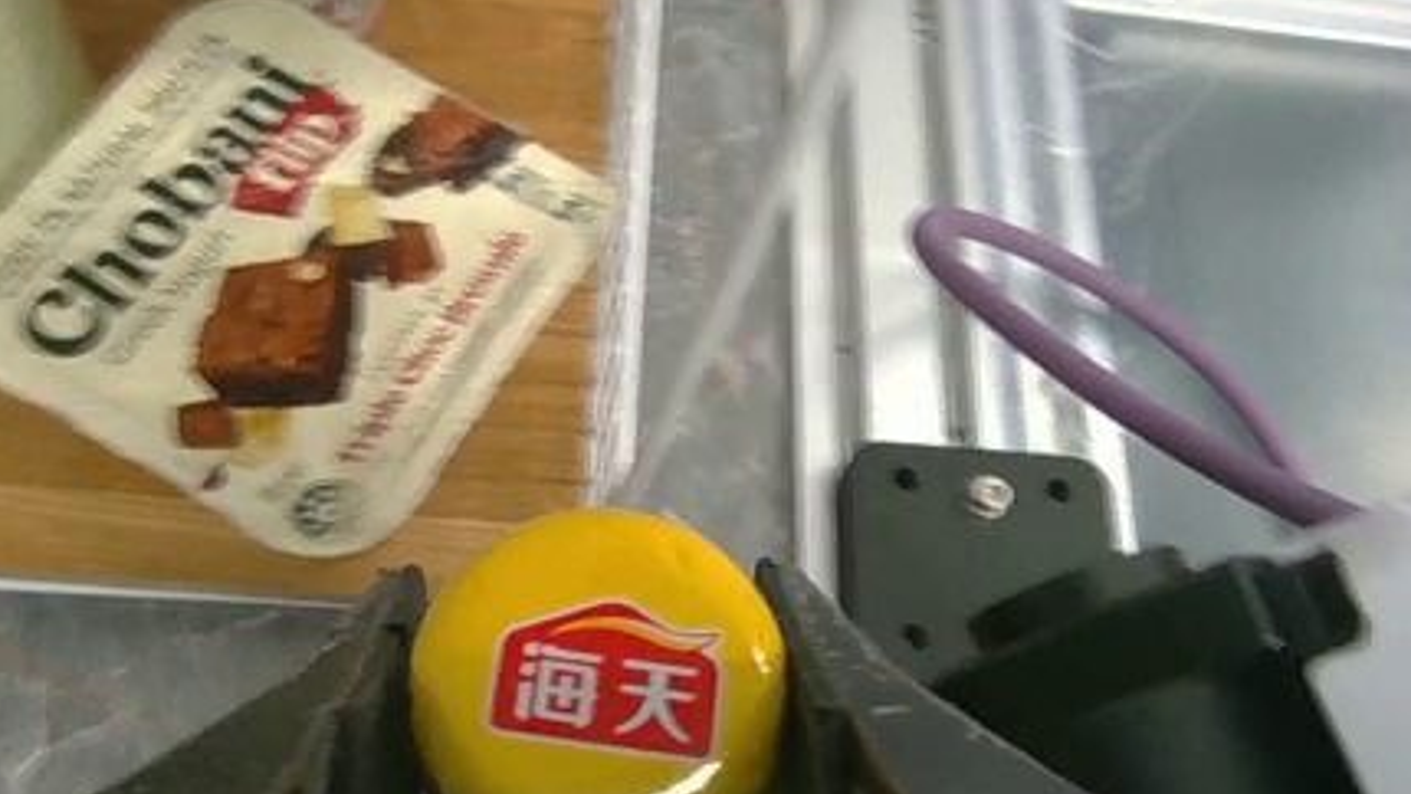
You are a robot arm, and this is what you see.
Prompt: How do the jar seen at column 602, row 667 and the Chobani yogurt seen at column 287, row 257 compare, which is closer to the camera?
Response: jar

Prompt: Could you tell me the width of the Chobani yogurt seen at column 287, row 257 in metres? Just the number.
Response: 0.106

